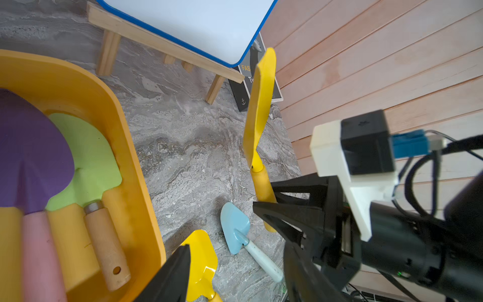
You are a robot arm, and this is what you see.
Question: what's the in-plane offset to the box at <125, 125> from the tool tip's line
Answer: 120 mm to the left and 32 mm up.

Question: The held shovel at <261, 105>, relative to the gripper: left side or right side?
Answer: Pretty sure it's right.

Question: How far forward, along the gripper's axis, is the box at <125, 125> from the tips of the jaws?
Answer: 114 mm more.

Question: What's the approach distance from the fingertips to the held shovel at <261, 105>?
Answer: 84 mm forward.

Question: For the hand to aim right at the held shovel at <261, 105>, up or down according to its camera?
Answer: Camera frame says up.

